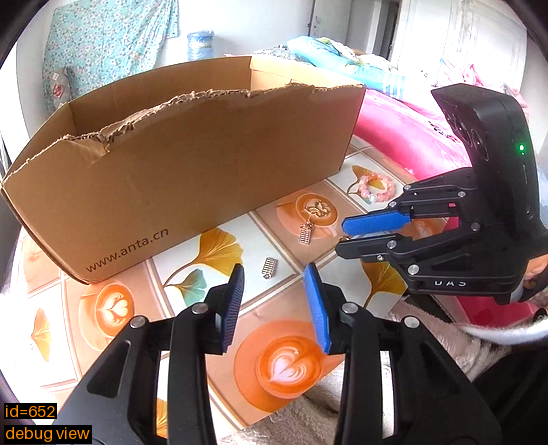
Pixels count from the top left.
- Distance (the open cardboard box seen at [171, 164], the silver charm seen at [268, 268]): 0.099 m
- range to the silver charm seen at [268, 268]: 0.154 m
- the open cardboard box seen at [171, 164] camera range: 0.109 m
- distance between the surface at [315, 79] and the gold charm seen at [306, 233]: 0.182 m
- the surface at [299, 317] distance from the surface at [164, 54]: 2.257 m
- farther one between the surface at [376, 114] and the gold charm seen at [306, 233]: the surface at [376, 114]
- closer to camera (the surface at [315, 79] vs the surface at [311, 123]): the surface at [311, 123]
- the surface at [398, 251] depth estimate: 0.118 m
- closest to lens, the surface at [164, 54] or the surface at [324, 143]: the surface at [324, 143]
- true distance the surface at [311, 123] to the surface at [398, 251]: 0.117 m
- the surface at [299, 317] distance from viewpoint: 0.130 m
